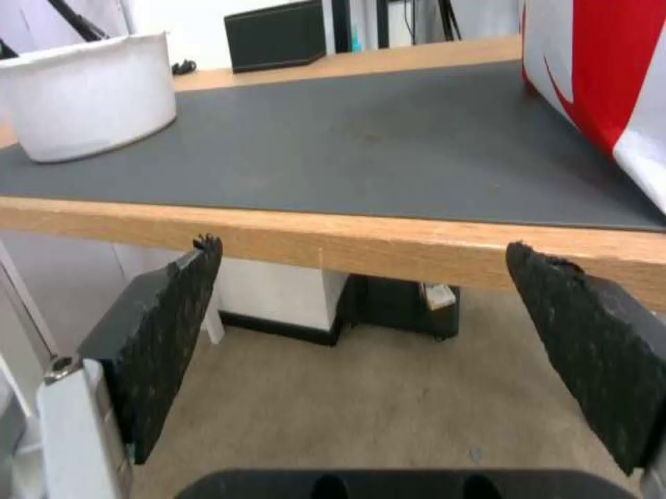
How far is the spot at (358,375) from me, looking through this camera? (Unit: cm)
=> approx. 114.0cm
The spot at (77,412) is less than 4cm from camera, true? (Y/N)
=> N
If I'm looking through this camera, how far away is the spot at (66,108)? (Unit: cm)
=> approx. 38.6cm
Say the depth of the spot at (444,140). (Unit: cm)
=> approx. 30.1cm
I need the depth offset of the spot at (296,433) relative to the spot at (636,454), please. (Unit: cm)
=> approx. 94.1cm
Camera-to-spot at (125,154) range? (Unit: cm)
=> approx. 42.4cm
